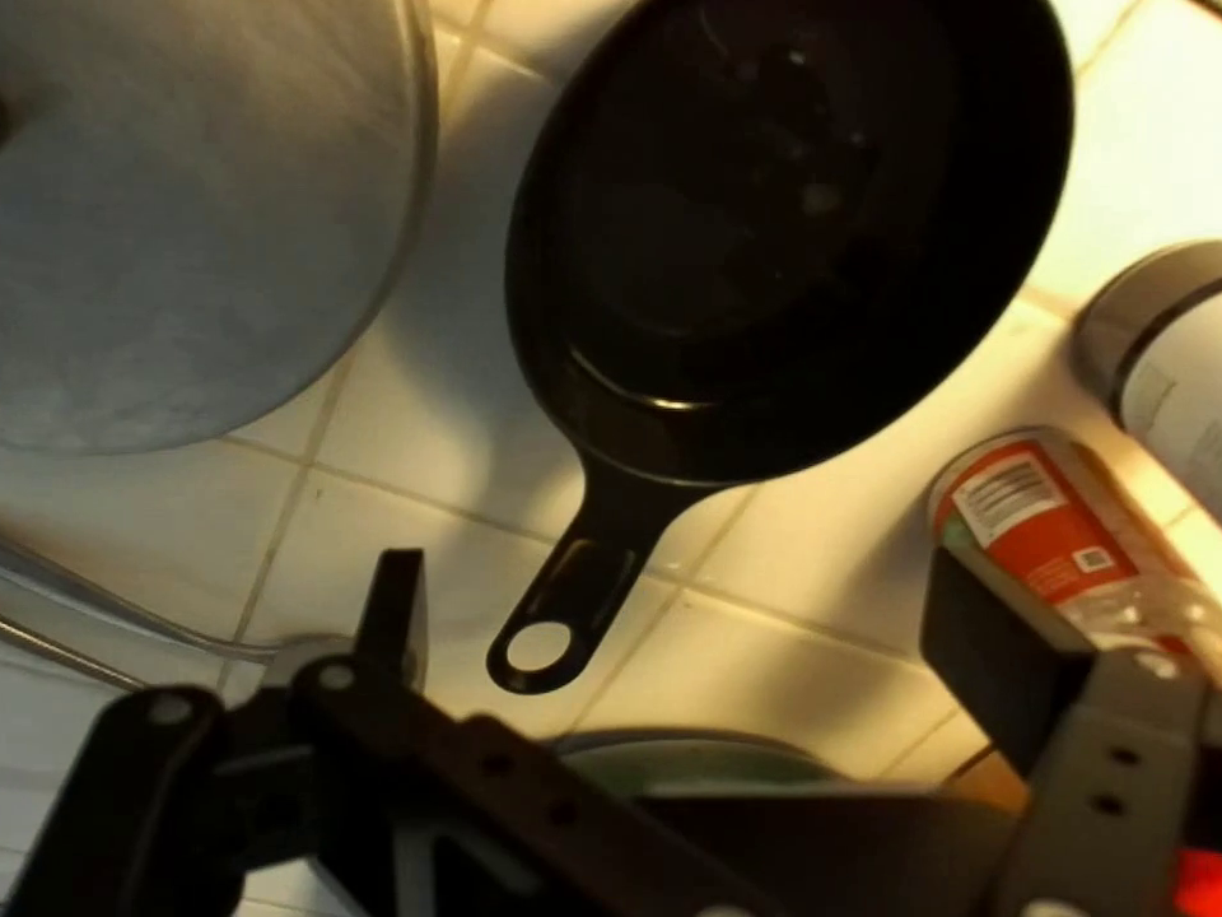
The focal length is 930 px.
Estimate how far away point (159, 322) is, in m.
0.188
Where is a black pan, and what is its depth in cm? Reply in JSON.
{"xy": [786, 208], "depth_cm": 19.3}
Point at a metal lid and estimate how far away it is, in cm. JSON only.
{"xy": [73, 275], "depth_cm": 18.1}
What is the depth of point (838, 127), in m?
0.184
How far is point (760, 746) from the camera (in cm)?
30.1
